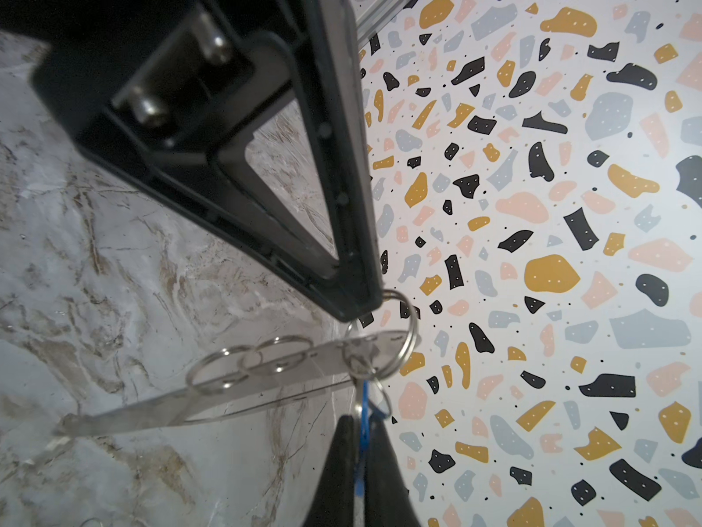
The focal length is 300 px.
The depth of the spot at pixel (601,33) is 41.0 centimetres.
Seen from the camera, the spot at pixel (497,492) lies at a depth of 43.2 centimetres.
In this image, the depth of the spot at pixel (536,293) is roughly 42.9 centimetres.
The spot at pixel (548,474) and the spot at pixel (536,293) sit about 23.1 centimetres from each other.
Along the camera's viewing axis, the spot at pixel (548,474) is 40.0 centimetres out.
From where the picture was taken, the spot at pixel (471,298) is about 48.1 centimetres away.
